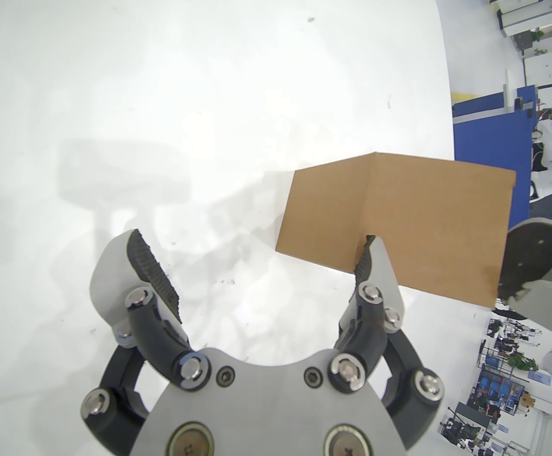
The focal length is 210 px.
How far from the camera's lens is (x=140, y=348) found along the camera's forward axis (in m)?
0.063

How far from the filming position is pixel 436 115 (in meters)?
0.381

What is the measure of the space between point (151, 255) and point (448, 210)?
163 mm

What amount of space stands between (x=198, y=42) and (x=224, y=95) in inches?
1.46

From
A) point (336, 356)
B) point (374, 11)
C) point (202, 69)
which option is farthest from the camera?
point (374, 11)

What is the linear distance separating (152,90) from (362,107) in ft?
0.773

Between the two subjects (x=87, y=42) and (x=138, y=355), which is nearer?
(x=138, y=355)

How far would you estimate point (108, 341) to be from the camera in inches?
4.99

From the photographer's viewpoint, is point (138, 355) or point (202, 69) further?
point (202, 69)

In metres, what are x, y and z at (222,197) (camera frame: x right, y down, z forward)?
(-0.036, -0.027, 0.161)

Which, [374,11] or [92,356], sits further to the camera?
[374,11]

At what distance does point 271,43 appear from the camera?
170 millimetres

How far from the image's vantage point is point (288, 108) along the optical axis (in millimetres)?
187

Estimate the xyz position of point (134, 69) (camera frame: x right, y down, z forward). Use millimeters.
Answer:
(-82, -100, 119)

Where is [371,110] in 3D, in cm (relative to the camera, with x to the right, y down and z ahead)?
(13.3, -15.8, 26.0)

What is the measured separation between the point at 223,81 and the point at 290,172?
91 mm

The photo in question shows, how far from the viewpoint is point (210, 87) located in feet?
0.479

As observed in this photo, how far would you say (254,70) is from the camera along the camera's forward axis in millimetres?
164

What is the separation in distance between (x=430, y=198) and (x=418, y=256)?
1.38 inches

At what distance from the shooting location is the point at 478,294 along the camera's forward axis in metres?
0.107

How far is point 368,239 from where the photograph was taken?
12.0cm

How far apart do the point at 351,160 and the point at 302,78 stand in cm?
11.3

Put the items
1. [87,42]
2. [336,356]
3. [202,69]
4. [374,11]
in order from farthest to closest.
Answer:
1. [374,11]
2. [202,69]
3. [87,42]
4. [336,356]
